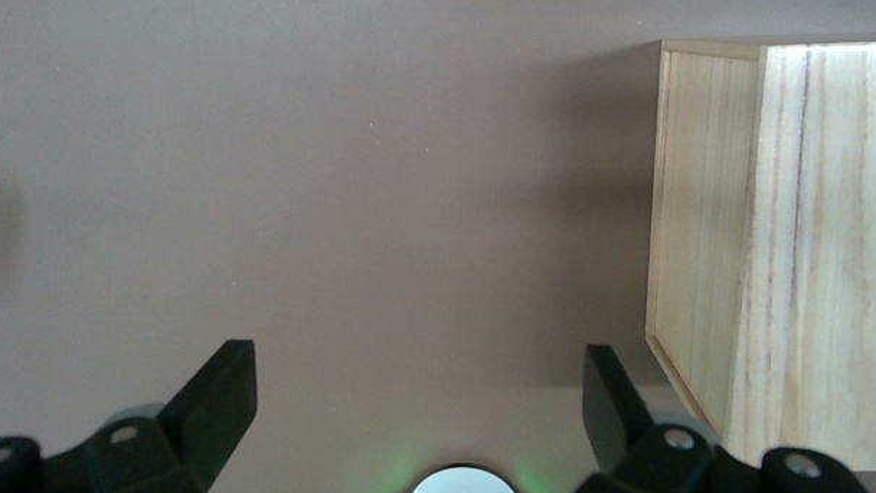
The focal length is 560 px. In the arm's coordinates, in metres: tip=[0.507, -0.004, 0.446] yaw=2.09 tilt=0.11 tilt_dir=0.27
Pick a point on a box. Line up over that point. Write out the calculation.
Box: at (826, 247)
Going straight down, the gripper lands at: (457, 142)
Offset right in the picture ≈ 0.275 m
Offset up in the picture ≈ -0.050 m
Picture right, in the arm's axes = (cos(yaw), sin(yaw)) = (cos(2.09), sin(2.09)) = (-0.496, 0.868)
Picture up, in the arm's axes = (-sin(yaw), cos(yaw)) = (-0.868, -0.496)
Move = offset right × picture right + offset up × picture up = 0.275 × (-0.496, 0.868) + (-0.050) × (-0.868, -0.496) = (-0.093, 0.264) m
New position = tip + move = (0.507, -0.004) + (-0.093, 0.264) = (0.414, 0.260) m
Length of the move = √((-0.093)² + 0.264²) = 0.280 m
Lined up already (within 0.02 m)? 0.280 ≥ 0.02, so no
